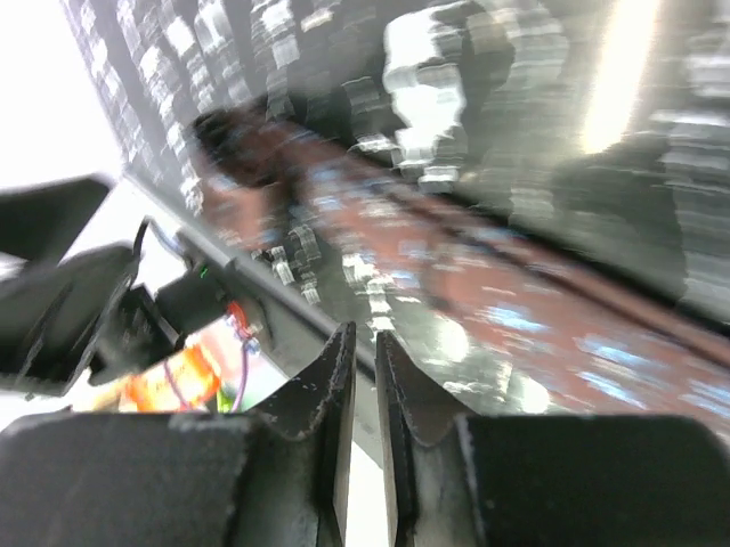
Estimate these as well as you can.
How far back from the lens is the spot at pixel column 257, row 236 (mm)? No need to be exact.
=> 247
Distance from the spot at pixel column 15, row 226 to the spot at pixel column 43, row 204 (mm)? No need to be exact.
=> 20
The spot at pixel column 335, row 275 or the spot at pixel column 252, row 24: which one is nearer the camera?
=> spot at pixel column 252, row 24
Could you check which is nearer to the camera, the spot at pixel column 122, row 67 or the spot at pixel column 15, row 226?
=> spot at pixel column 15, row 226
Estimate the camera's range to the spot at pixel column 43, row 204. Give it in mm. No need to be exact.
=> 263
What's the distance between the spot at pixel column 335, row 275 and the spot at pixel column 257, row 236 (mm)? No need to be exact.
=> 68
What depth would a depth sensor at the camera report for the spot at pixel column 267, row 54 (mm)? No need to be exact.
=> 234
